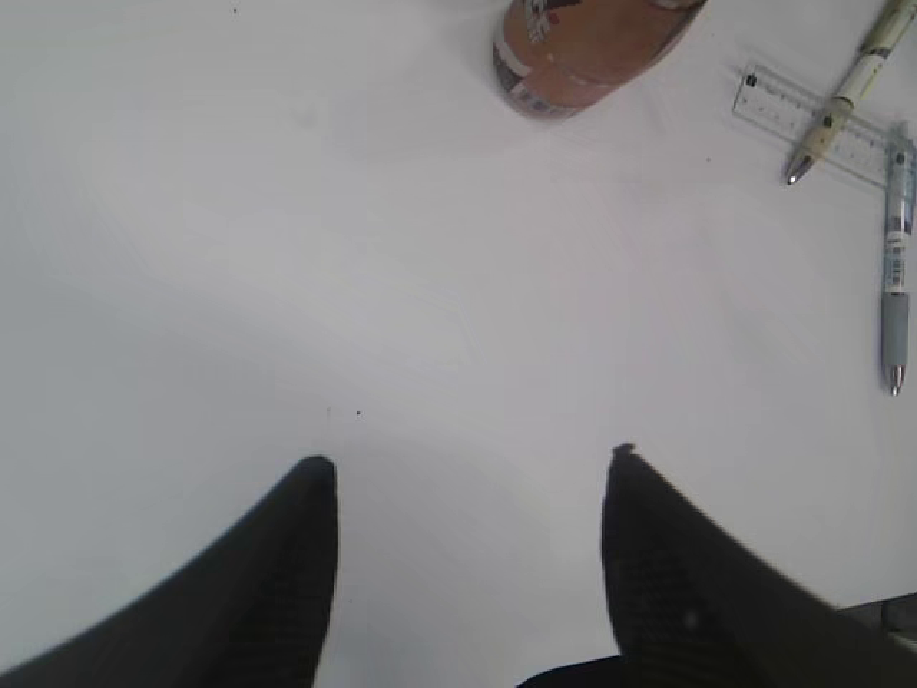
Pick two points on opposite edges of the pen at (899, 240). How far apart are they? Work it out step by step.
Real size ~ 14.4 cm
Endpoints: (891, 393), (905, 126)
Size in the image = sqrt((905 - 891)**2 + (393 - 126)**2) = 267 px
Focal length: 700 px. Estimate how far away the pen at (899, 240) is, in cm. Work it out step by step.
Depth = focal length * real size / size in the image = 700 * 14.4 / 267 = 37.8 cm
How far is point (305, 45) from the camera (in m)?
0.297
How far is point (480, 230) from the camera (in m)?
0.319
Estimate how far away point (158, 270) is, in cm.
28.2
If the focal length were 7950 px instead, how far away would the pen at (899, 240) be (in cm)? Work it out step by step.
Depth = focal length * real size / size in the image = 7950 * 14.4 / 267 = 428.8 cm
